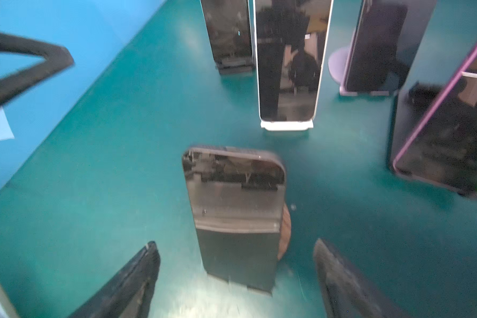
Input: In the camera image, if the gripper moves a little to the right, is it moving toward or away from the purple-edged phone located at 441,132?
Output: toward
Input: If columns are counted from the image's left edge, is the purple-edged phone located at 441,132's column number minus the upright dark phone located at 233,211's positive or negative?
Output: positive
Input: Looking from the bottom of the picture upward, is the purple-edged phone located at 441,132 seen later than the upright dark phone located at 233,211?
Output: yes
